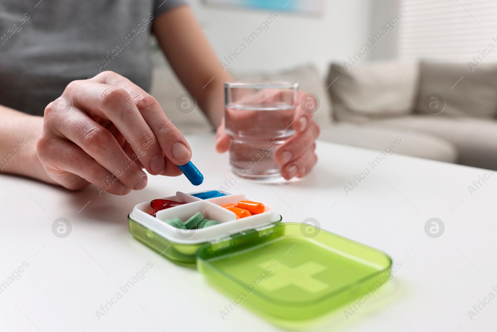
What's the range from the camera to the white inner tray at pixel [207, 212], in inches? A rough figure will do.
11 inches

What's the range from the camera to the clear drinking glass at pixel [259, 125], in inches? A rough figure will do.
16 inches

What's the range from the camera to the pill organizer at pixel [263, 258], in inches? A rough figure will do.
10 inches

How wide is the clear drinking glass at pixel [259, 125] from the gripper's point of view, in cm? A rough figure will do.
8 centimetres

